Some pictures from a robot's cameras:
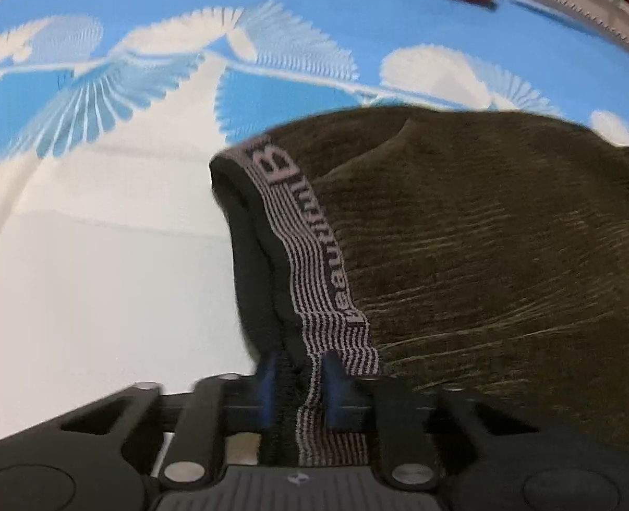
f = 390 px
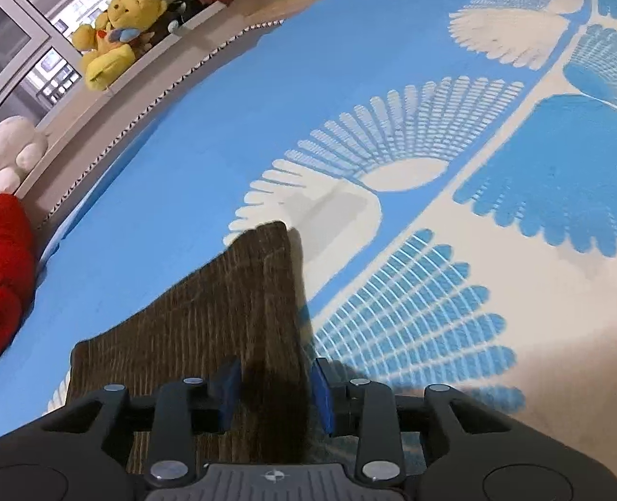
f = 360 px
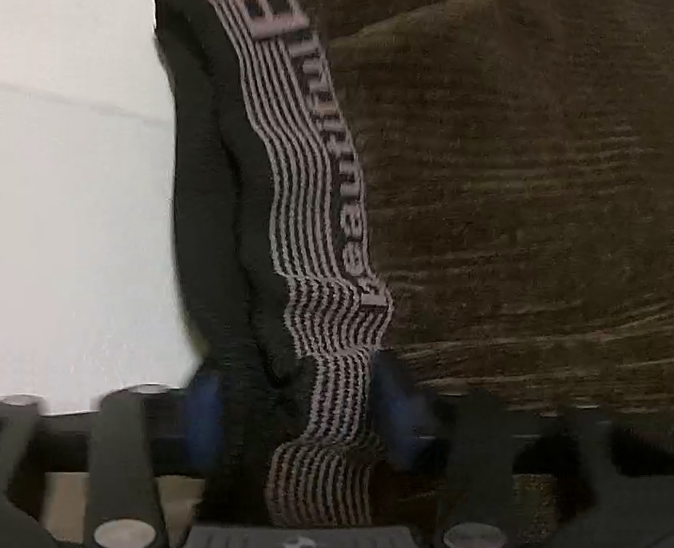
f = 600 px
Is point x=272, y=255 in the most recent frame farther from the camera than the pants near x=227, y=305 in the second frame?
nope

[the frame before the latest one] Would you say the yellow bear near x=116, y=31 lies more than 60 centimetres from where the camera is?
yep

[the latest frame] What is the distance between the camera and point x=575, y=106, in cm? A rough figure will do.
23 centimetres

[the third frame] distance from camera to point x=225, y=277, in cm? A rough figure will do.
16 centimetres

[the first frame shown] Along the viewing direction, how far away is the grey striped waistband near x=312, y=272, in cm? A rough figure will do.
20 centimetres

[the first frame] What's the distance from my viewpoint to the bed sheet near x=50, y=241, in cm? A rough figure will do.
21 centimetres

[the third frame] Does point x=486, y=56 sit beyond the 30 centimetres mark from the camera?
nope

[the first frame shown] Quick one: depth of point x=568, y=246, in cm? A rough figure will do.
26 centimetres

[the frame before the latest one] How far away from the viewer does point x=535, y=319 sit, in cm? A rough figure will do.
12 centimetres

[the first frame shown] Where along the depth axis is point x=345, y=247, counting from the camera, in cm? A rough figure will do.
22 centimetres

